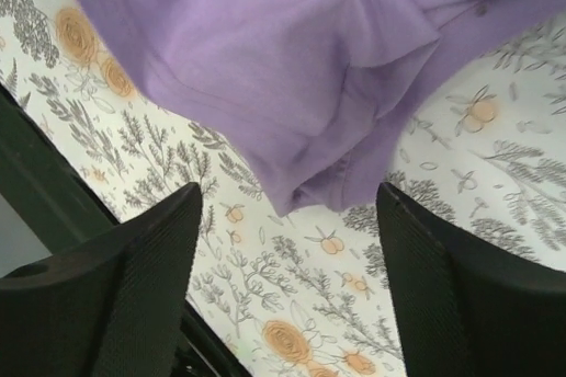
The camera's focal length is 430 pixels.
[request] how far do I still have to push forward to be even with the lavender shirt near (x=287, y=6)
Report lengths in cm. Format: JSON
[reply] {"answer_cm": 7.2}
